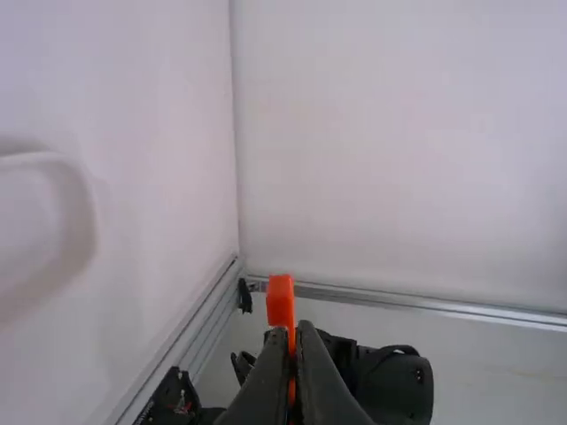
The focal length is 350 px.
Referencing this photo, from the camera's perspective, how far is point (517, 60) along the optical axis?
0.733 metres

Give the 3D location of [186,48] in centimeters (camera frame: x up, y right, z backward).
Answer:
(30.5, -19.0, -62.3)

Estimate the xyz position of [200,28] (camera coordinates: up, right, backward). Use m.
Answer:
(0.364, -0.176, -0.667)

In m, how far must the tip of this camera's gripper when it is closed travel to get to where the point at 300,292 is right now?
0.924

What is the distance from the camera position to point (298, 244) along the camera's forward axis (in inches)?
39.28

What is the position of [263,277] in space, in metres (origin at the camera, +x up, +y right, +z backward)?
(-0.183, -0.082, -1.030)

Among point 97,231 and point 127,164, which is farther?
point 127,164

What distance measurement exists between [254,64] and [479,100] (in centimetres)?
53.1

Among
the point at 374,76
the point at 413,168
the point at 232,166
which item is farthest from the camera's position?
the point at 232,166

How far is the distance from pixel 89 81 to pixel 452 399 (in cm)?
121.5

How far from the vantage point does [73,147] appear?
1.302ft

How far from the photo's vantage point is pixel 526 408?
100.4cm

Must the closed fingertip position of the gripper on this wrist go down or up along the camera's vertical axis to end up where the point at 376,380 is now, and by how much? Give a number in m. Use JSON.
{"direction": "down", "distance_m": 0.094}

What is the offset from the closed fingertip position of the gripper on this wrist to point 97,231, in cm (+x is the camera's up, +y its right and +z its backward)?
(1.7, -22.0, -29.4)

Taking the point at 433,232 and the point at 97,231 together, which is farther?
the point at 433,232

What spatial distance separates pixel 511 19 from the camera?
0.710 m

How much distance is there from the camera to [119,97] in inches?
18.24

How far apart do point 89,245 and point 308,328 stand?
380 millimetres

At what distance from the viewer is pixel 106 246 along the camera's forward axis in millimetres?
468

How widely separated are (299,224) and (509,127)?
0.560 metres

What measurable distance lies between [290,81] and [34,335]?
713mm

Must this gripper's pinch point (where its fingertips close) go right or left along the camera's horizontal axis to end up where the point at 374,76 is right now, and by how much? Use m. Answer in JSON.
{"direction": "right", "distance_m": 0.193}

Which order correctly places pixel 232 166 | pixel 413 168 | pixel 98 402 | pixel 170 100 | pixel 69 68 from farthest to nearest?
pixel 232 166 > pixel 413 168 > pixel 170 100 > pixel 98 402 > pixel 69 68

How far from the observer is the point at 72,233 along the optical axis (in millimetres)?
385

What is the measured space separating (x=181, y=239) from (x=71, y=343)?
0.929 feet

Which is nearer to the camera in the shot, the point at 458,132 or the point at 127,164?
the point at 127,164

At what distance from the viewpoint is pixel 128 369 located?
53.9cm
